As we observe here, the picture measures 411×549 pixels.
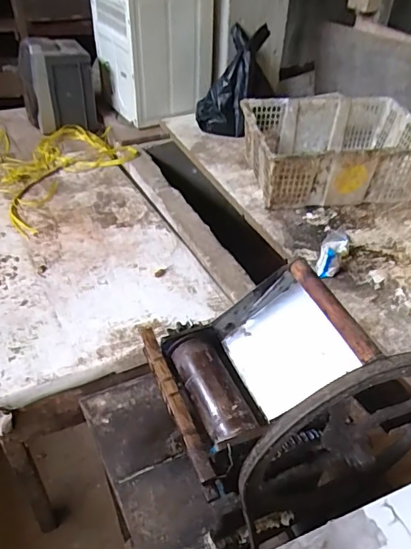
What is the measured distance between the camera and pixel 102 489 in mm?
1258

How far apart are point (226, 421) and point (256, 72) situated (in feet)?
4.379

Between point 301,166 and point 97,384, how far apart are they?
72.6 cm

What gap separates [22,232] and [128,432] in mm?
682

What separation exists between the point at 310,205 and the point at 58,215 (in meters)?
0.685

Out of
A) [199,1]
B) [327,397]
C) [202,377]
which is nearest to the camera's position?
[327,397]

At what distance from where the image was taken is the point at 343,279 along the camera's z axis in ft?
3.423

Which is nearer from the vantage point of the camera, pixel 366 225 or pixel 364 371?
pixel 364 371

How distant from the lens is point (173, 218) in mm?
1294

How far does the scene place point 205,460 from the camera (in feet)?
1.506

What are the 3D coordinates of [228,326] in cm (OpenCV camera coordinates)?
(3.0, 7.0, 59.9)

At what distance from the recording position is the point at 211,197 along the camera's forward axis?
1.632 meters

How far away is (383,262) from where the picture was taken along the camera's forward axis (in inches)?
43.45

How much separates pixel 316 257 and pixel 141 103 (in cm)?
86.7

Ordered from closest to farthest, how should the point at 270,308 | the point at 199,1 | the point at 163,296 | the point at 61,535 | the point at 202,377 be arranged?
1. the point at 202,377
2. the point at 270,308
3. the point at 163,296
4. the point at 61,535
5. the point at 199,1

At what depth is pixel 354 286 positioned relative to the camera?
40.39 inches

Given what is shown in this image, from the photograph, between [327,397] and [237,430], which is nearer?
[327,397]

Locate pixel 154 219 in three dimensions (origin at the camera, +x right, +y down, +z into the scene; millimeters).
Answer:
(-138, -146, 1278)

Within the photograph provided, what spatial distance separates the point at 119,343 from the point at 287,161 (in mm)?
617

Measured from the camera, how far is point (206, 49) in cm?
165.5

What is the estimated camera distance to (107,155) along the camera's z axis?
1.565 meters

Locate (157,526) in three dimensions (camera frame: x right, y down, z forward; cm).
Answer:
(-6.9, 36.5, 62.2)

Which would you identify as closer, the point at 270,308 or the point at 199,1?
the point at 270,308
